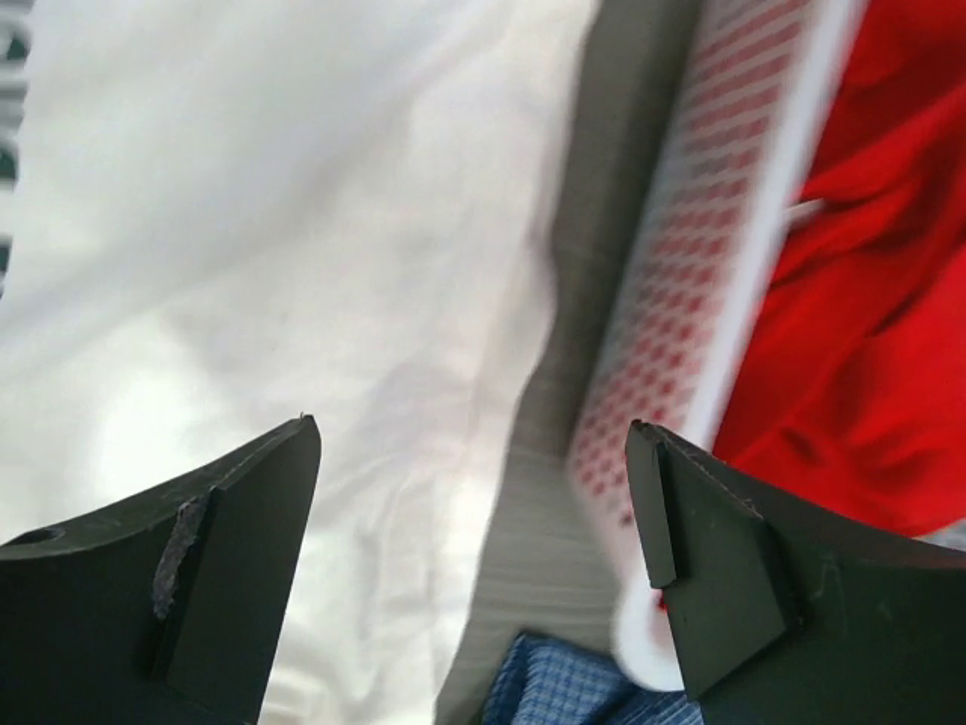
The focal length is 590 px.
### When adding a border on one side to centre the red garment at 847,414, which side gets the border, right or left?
right

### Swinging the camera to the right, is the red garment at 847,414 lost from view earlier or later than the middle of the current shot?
later

